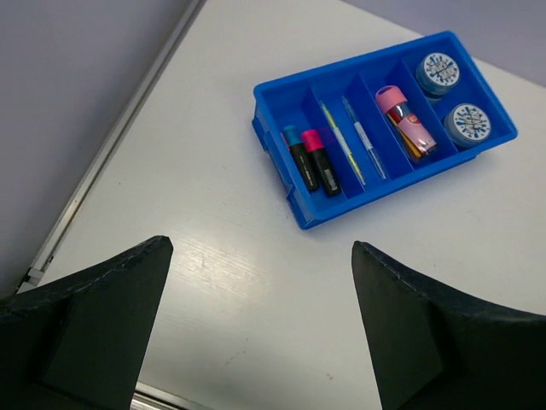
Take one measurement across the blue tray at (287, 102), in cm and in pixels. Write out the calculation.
Real size ≈ 19.9 cm
Edge pixels: (354, 57), (409, 185)
Apparent size = √((409 - 354)² + (185 - 57)²) = 139 px
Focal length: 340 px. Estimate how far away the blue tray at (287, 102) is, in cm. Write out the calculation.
Distance from the camera = focal length · real size / apparent size = 340 · 19.9 / 139 = 48.7 cm
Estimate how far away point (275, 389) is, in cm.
42.1
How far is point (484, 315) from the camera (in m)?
0.064
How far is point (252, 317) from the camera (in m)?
0.441
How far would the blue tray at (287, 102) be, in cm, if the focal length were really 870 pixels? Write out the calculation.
Distance from the camera = focal length · real size / apparent size = 870 · 19.9 / 139 = 124.6 cm
